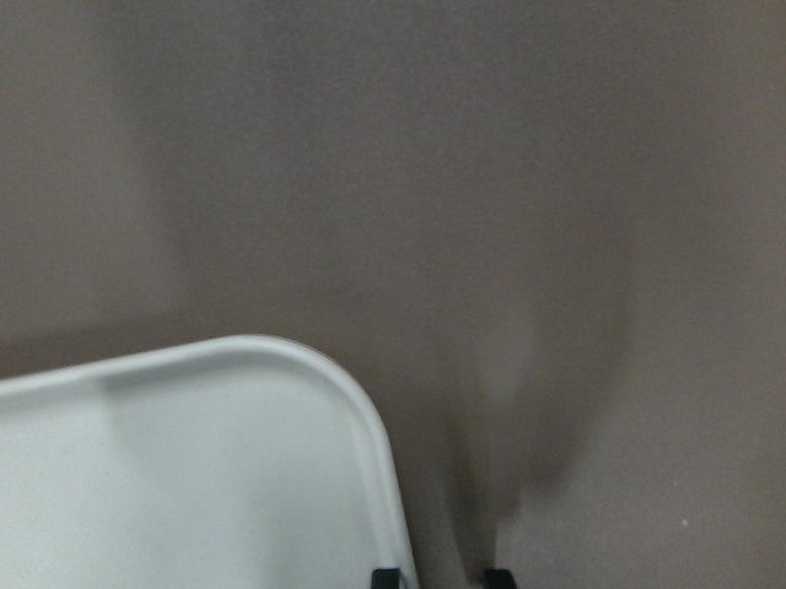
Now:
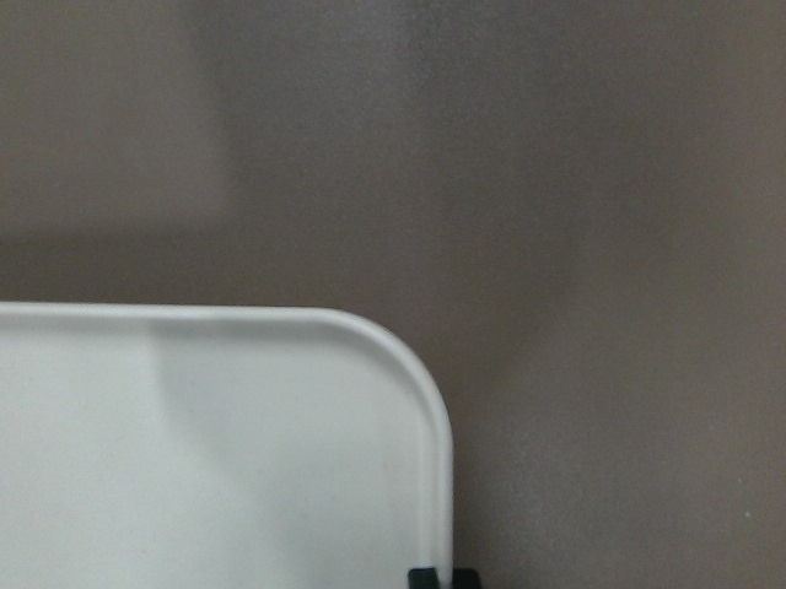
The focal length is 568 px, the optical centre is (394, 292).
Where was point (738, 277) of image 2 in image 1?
[678, 234]
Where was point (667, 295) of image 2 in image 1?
[589, 258]
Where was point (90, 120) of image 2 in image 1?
out of view
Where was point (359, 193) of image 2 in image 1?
[182, 124]
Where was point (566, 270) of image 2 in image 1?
[461, 227]
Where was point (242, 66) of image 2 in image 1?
out of view
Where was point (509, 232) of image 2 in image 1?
[385, 177]
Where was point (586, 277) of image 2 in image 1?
[487, 237]
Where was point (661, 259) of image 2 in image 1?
[581, 212]
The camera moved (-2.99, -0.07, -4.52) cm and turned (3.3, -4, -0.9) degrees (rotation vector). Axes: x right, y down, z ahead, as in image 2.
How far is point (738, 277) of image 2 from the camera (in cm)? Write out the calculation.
Match in image 1: (678, 234)
Lens distortion: small
Corrected for the turn = (678, 234) rotated by (-3.3, 4, 0.9) degrees = (729, 270)
Parallax in x = 729 - 738 = -9 px, too small to triangulate
Depth by eye ≈ 18.7 cm
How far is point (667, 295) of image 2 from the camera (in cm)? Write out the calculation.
Match in image 1: (589, 258)
Lens distortion: small
Corrected for the turn = (589, 258) rotated by (-3.3, 4, 0.9) degrees = (634, 294)
Parallax in x = 634 - 667 = -33 px
Pixels from centre = 634 - 394 = 240 px
Depth = (focal length * move right - pixels from centre * move ahead) / parallax = (568 * (-2.99) - 240 * (-4.52)) / (-33) = (-1698.32 - (-1084.8)) / (-33) = -613.52 / (-33) = 18.6 cm
